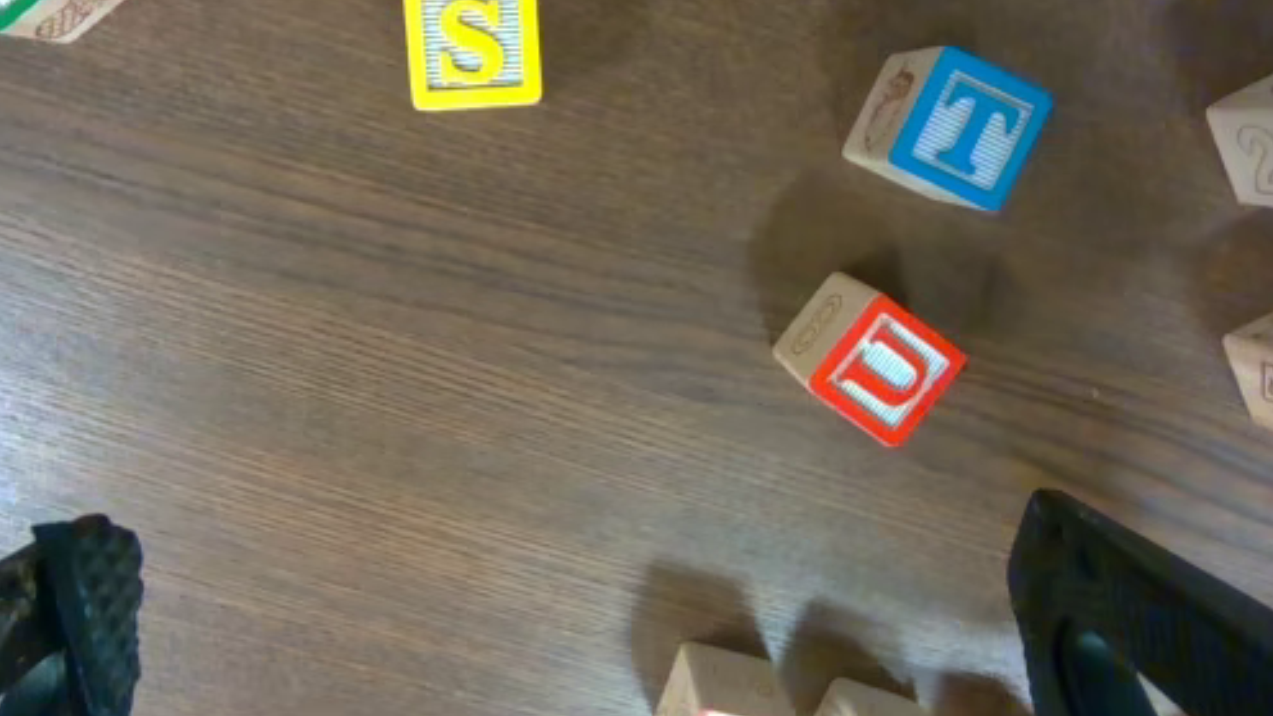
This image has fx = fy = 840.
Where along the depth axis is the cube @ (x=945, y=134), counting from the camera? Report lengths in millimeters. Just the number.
196

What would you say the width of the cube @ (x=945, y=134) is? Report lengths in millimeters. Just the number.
40

